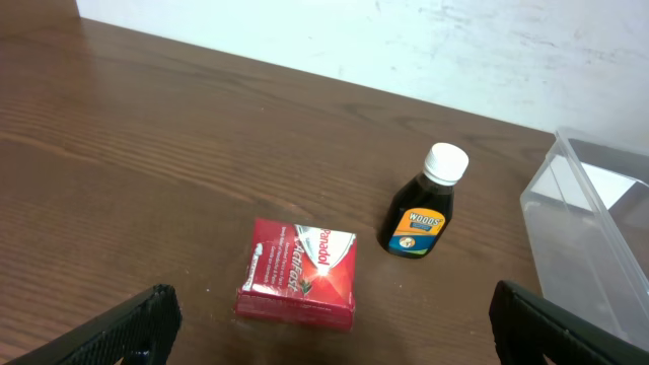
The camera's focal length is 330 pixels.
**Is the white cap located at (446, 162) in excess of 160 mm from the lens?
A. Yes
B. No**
A

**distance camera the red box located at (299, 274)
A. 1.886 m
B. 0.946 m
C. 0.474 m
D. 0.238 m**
D

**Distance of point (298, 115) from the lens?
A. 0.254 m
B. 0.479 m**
B

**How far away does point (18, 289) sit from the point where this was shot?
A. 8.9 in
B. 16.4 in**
A

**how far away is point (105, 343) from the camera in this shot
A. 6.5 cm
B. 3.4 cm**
A

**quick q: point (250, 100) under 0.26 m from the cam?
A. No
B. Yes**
A

